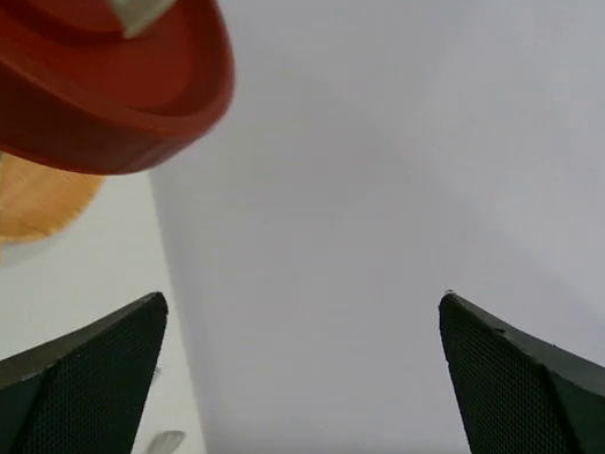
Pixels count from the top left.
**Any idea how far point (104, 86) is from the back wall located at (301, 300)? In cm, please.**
60.9 centimetres

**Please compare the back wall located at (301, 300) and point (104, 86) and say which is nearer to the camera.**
point (104, 86)

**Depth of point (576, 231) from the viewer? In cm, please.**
61.4 centimetres

